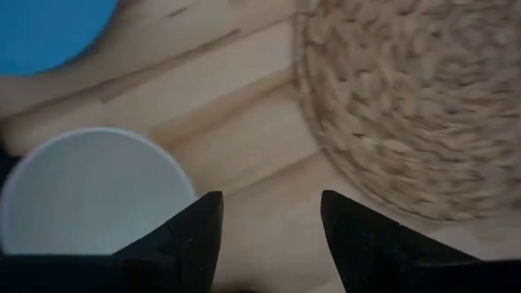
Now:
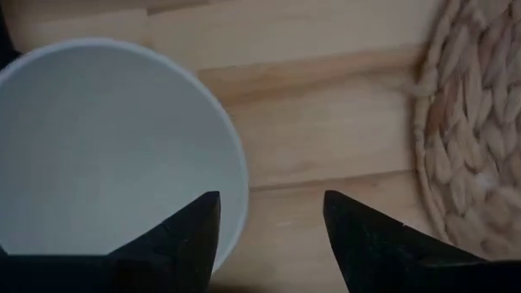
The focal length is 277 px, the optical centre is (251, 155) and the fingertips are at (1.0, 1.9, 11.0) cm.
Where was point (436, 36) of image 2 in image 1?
[297, 57]
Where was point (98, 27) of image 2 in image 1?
[70, 122]
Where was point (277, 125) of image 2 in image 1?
[214, 149]
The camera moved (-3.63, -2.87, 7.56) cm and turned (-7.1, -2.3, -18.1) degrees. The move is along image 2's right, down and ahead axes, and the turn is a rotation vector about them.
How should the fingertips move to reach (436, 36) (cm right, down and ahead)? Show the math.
Same point in image 1: (297, 57)
Lens distortion: small
Corrected for the turn = (297, 57) rotated by (7.1, 2.3, 18.1) degrees = (347, 38)
Parallax in x = 347 − 436 = -89 px
Pixels from centre = 347 − 251 = 96 px
Depth = (focal length × move right − pixels from centre × move ahead) / parallax = (277 × (-3.63) − 96 × 7.56) / (-89) = (-1005.51 − 725.76) / (-89) = -1731.27 / (-89) = 19.5 cm
Right of the camera ≈ 13.2 cm
Down from the camera ≈ -8.6 cm
Offset = (right, down, depth) − fingertips = (13.2, -8.6, 19.5) − (1.0, 1.9, 11.0) = (12.2, -10.5, 8.5) cm
Between the fingers? no
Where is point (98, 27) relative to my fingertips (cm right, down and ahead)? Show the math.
Same point in image 1: (70, 122)
Lens distortion: small
Corrected for the turn = (70, 122) rotated by (7.1, 2.3, 18.1) degrees = (104, 34)
Parallax in y = 34 − 27 = 7 px, too small to triangulate
Depth by eye ≈ 19.5 cm
Right of the camera ≈ -10.9 cm
Down from the camera ≈ -9.2 cm
Offset = (right, down, depth) − fingertips = (-10.9, -9.2, 19.5) − (1.0, 1.9, 11.0) = (-11.9, -11.1, 8.5) cm
Between the fingers? no
